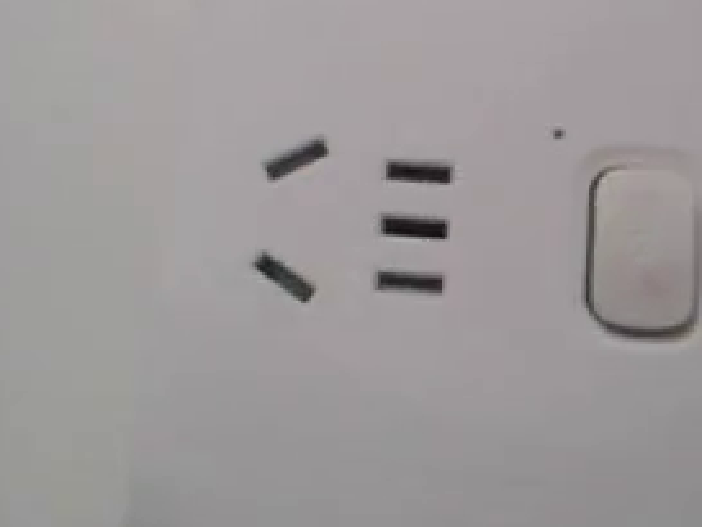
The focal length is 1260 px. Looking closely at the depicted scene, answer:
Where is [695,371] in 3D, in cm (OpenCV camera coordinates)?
(3.6, 1.1, 13.4)

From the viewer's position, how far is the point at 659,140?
13.8 cm

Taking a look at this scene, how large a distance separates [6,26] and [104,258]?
0.04 m

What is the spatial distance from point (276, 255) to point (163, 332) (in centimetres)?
1.5

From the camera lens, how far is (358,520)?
0.14 metres

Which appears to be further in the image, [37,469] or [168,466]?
[37,469]

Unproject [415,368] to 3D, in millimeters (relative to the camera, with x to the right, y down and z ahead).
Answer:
(7, 11, 139)

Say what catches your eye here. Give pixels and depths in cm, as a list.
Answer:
- power strip (474, 399): 13.7 cm

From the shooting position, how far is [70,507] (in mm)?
173

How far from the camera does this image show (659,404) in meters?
0.13

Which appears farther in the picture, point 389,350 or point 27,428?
point 27,428

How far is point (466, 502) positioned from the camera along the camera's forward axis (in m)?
0.14

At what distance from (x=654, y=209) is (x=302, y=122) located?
41mm

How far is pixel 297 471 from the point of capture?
0.14m

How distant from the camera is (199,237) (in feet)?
0.48

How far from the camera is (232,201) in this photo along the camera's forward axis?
0.476ft

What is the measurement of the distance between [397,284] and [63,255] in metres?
0.06
